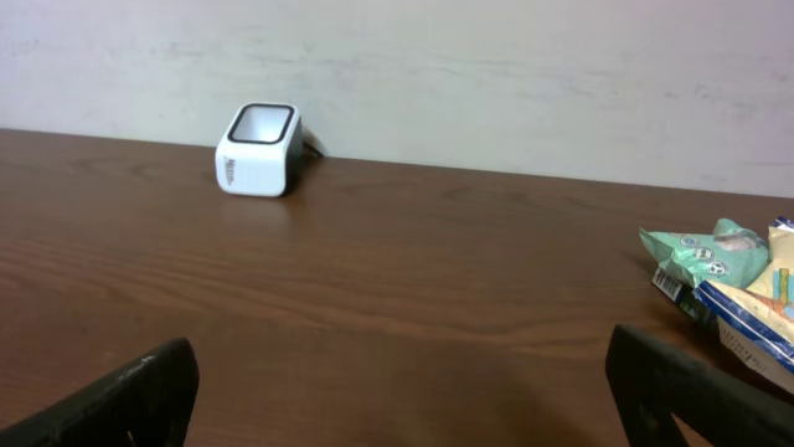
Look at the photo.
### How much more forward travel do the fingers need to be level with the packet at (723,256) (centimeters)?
About 23.0 centimeters.

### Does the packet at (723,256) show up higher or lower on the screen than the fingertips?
In the photo, the packet at (723,256) appears higher than the fingertips.

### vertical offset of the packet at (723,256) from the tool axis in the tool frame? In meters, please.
Move the gripper 0.098 meters down.

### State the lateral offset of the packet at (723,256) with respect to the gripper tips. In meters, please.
Best guess: 0.282 meters to the right.

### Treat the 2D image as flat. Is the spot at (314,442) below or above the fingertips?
In the 2D image, the spot at (314,442) is below the fingertips.

